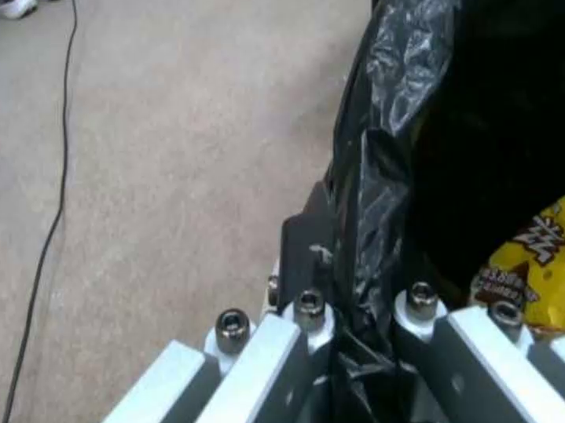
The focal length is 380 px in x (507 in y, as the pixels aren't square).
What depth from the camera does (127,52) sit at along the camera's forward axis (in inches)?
38.44

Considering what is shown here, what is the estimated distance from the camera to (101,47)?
3.333 ft

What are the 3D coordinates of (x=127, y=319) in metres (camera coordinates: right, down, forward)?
(-0.196, 0.102, 0.489)

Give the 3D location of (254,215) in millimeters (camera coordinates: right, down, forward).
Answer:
(-40, 4, 565)

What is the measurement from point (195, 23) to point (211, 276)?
2.311ft

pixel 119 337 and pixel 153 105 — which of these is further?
pixel 153 105

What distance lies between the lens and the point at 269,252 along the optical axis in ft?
1.714

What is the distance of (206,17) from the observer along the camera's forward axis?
41.12 inches

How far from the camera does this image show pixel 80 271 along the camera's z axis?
55.0 cm

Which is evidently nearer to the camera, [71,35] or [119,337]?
[119,337]

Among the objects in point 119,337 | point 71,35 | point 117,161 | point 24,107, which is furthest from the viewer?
point 71,35

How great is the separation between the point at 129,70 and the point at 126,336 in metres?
0.600

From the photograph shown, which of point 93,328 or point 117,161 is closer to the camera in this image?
point 93,328

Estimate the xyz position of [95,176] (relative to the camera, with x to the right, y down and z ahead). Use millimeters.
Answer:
(-332, -47, 682)

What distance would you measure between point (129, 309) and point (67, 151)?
0.373m

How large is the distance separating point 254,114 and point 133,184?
236 millimetres

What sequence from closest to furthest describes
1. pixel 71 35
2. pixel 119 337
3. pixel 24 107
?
pixel 119 337
pixel 24 107
pixel 71 35

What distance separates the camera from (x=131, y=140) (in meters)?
0.731

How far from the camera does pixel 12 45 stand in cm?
110.2

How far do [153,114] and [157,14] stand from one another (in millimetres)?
441

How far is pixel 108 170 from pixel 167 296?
282 mm

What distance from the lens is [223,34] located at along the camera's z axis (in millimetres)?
966

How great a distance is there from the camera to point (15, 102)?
89.6cm
